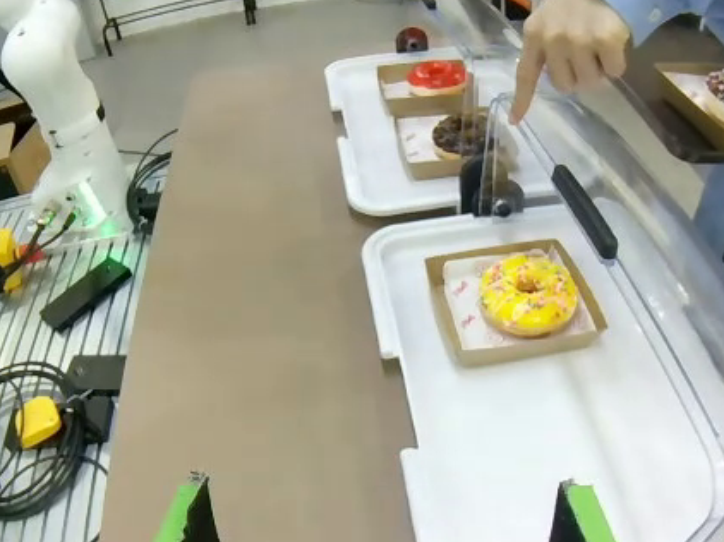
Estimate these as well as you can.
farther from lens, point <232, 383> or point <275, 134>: Point <275, 134>.
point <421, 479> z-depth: 44.8 cm.
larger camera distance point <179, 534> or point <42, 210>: Point <42, 210>.
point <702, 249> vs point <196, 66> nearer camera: Point <702, 249>.
